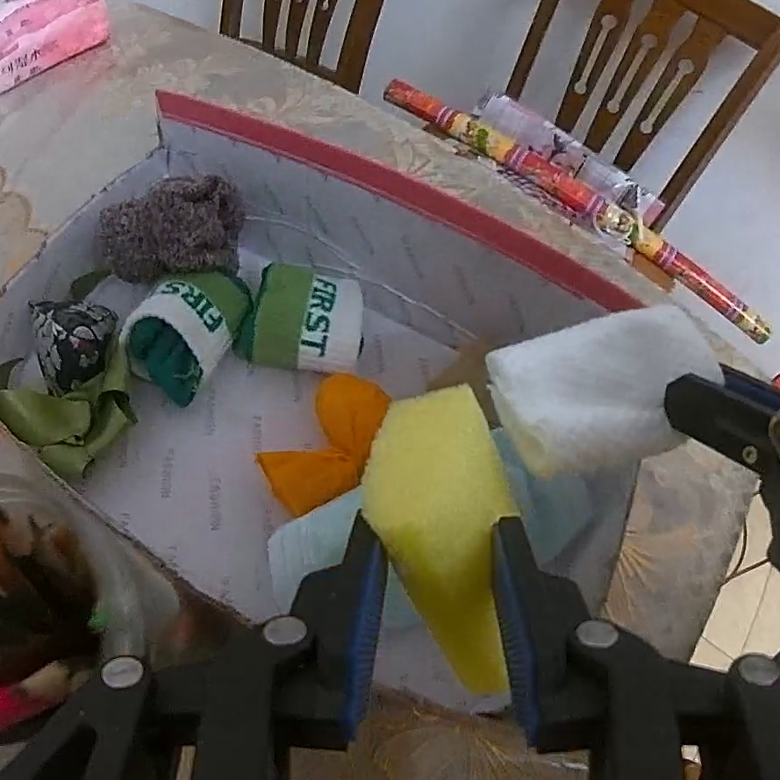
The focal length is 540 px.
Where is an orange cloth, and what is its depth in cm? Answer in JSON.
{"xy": [350, 407], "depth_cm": 21.8}
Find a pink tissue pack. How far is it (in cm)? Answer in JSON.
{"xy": [48, 24], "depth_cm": 32.5}
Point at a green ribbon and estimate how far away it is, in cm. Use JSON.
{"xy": [72, 427], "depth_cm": 19.3}
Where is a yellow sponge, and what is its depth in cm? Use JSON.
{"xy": [433, 479], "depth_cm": 11.9}
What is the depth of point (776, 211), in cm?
81.8
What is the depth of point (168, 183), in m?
0.203
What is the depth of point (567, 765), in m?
0.186
